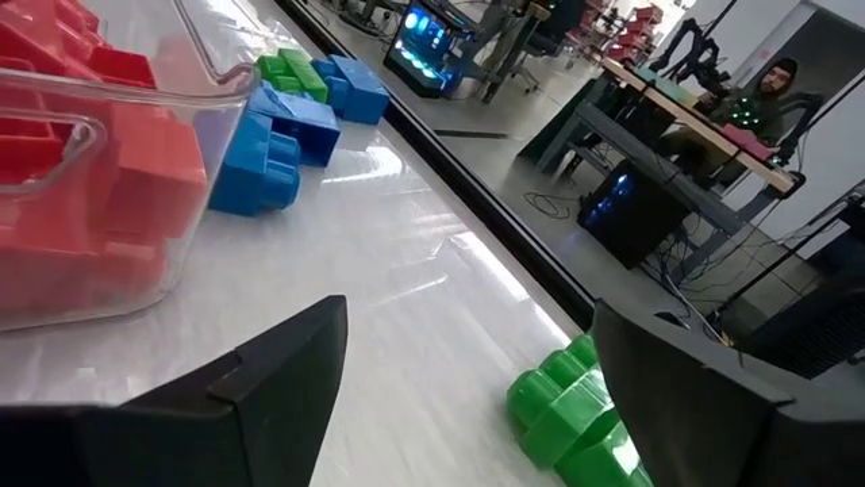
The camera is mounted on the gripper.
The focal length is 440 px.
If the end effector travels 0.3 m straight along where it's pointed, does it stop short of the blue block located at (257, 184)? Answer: Nope
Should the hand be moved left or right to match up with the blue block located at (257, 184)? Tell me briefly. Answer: Left, judging by the image.
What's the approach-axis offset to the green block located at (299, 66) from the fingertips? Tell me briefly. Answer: Still 0.289 m.
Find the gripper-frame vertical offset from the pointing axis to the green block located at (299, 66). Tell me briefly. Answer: It's 0.064 m up.
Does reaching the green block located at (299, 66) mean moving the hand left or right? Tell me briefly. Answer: Going by the photo, left.
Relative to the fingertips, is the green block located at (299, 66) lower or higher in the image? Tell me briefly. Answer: The green block located at (299, 66) is higher in the image.
